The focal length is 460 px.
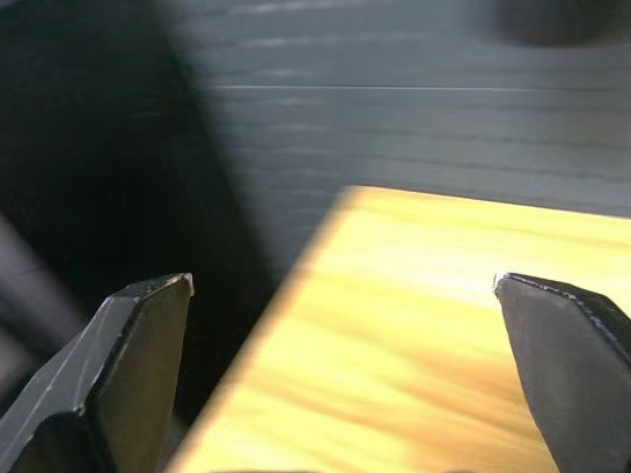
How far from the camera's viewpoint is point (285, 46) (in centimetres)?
35.4

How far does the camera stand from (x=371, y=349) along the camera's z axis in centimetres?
29.2

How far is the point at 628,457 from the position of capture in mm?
64

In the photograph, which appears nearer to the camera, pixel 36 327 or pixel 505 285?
pixel 505 285

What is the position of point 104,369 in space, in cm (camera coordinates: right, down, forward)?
(-3.0, 1.9, 6.4)

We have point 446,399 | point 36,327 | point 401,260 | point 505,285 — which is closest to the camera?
point 505,285

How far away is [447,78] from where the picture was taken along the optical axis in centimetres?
30.3

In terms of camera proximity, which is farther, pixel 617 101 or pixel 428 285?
pixel 428 285

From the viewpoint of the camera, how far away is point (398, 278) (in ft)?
1.087

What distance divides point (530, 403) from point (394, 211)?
0.301 meters

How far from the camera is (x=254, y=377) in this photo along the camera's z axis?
298mm

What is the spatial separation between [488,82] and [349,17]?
0.335ft

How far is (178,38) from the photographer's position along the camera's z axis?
1.293ft

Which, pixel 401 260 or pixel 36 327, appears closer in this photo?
pixel 401 260

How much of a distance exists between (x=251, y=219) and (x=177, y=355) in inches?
17.50

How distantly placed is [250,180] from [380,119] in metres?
0.177

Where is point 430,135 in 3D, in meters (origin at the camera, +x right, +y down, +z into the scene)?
(0.084, -0.074, 0.339)

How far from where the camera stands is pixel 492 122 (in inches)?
12.13

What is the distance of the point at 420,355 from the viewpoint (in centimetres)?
28.1

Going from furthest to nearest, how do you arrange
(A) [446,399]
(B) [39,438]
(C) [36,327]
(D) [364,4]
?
(C) [36,327] > (D) [364,4] > (A) [446,399] > (B) [39,438]

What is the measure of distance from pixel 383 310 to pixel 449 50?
174mm

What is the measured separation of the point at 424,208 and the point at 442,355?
0.138 m

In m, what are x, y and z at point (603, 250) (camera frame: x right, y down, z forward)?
(0.191, 0.009, 0.303)
